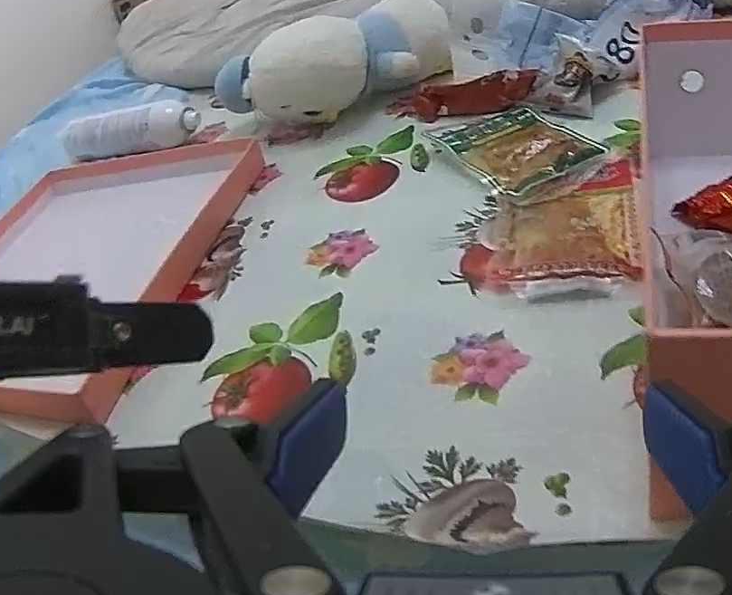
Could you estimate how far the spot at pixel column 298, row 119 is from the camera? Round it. about 70 centimetres
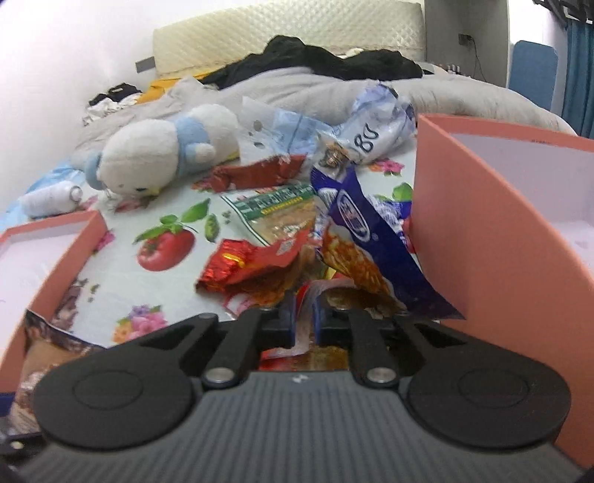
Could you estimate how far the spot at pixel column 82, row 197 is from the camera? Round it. about 42 centimetres
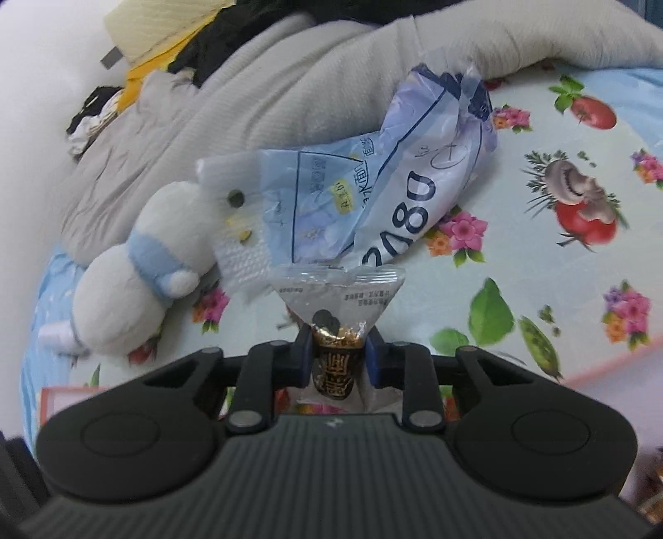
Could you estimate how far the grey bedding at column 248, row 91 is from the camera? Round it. about 34 centimetres
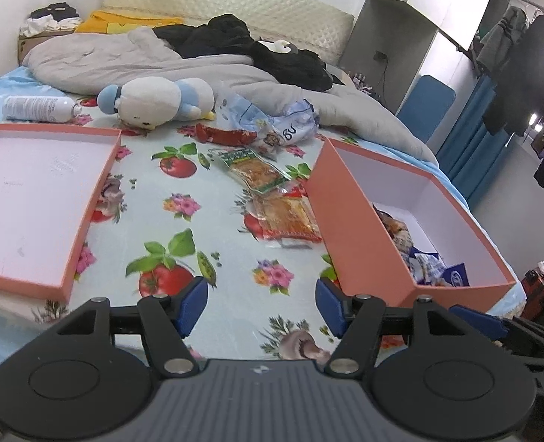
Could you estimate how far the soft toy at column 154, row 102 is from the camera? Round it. about 47 centimetres
